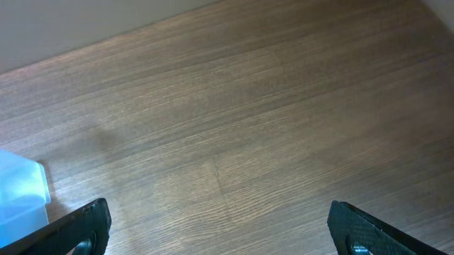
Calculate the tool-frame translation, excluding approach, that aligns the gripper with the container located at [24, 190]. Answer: 274 millimeters left, 136 millimeters down
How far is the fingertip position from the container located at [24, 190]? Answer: 351 millimeters
